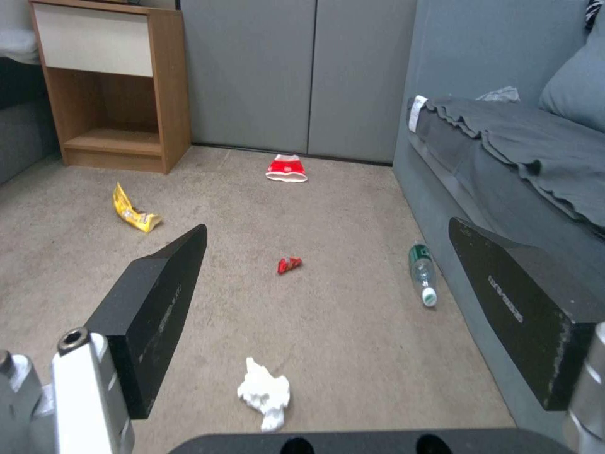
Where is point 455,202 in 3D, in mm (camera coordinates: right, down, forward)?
(365, -46, 723)

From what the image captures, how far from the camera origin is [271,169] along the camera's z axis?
1171 millimetres

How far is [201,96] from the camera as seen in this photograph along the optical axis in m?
1.310

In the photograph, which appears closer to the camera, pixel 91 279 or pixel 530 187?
pixel 530 187

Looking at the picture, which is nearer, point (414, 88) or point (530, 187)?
point (530, 187)

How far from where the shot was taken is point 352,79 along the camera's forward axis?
1.246 meters

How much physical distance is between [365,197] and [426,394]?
2.106ft

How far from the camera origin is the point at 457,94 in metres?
1.082

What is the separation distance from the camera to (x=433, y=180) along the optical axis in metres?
0.871

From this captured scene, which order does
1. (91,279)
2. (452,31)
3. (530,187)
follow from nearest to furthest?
(530,187) → (91,279) → (452,31)

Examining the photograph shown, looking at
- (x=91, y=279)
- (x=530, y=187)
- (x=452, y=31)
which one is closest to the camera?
(x=530, y=187)

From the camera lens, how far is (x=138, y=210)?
0.891 metres

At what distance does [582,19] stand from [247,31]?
3.743 ft

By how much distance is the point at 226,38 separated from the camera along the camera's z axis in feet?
3.992

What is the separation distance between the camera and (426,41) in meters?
1.044

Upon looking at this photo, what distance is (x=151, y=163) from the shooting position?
1110mm

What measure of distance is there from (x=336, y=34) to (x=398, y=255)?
0.721 metres

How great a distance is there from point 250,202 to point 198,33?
61.7 cm

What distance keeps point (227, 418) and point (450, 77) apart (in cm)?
106.8

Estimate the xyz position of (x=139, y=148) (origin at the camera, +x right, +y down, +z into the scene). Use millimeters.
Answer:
(-590, -219, 1106)

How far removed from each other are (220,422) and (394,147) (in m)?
1.126

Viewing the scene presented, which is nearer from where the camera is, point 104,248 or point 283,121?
point 104,248

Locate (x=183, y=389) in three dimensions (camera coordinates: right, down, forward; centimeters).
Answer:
(-19.5, 20.0, 50.3)
